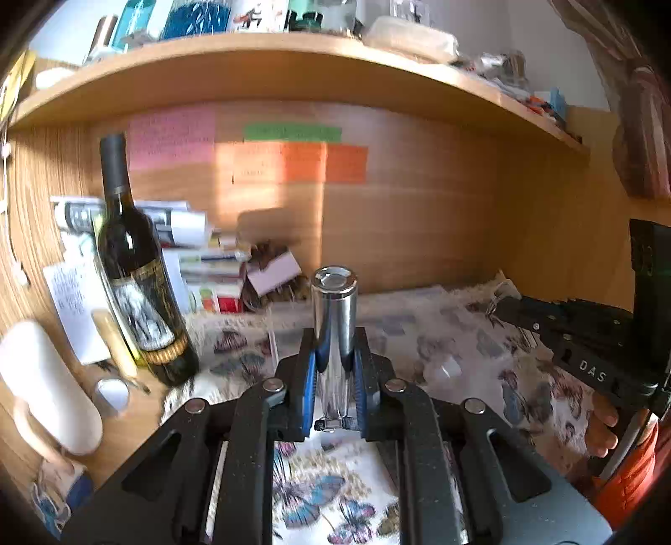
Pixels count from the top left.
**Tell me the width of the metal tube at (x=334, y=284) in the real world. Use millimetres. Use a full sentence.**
Measured across, the metal tube at (x=334, y=284) comes to 15 mm.

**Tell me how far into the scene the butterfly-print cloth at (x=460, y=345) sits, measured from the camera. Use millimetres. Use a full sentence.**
By my estimate, the butterfly-print cloth at (x=460, y=345) is 351 mm from the camera.

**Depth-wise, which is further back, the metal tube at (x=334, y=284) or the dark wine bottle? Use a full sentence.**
In terms of distance to the camera, between the metal tube at (x=334, y=284) and the dark wine bottle the larger belongs to the dark wine bottle.

